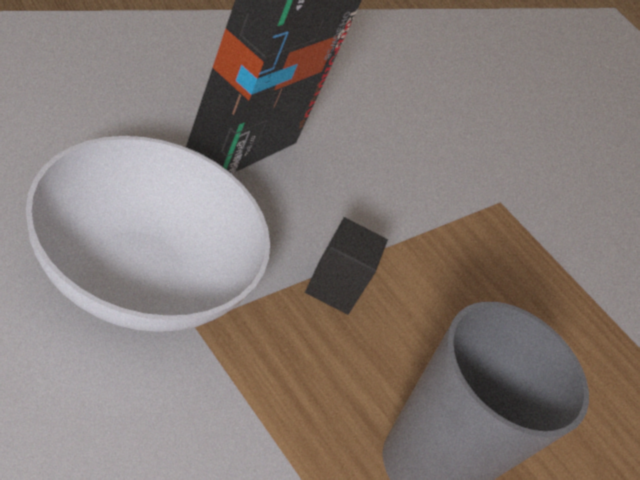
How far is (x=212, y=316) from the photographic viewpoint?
1.513ft

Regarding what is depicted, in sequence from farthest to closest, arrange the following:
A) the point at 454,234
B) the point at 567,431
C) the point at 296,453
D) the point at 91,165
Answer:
the point at 454,234 > the point at 91,165 > the point at 296,453 > the point at 567,431

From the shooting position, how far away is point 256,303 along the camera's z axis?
535 millimetres

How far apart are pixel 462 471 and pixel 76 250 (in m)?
0.260

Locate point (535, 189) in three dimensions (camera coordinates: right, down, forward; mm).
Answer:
(191, -45, 737)

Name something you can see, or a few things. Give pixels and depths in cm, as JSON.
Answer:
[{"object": "bowl", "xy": [146, 233], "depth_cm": 53.5}]

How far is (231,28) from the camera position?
0.530 m

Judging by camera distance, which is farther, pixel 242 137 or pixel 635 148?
pixel 635 148

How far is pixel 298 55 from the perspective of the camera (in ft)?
1.815

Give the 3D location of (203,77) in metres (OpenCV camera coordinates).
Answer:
(-0.094, -0.131, 0.672)

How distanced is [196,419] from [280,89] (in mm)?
232

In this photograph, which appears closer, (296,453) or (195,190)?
(296,453)

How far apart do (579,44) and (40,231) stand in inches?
28.03

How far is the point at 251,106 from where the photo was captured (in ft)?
1.819

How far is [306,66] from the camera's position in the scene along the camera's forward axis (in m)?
0.574

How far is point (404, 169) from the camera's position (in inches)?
27.06

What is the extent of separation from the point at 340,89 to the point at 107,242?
0.960 feet

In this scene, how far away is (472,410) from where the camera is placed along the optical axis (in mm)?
404
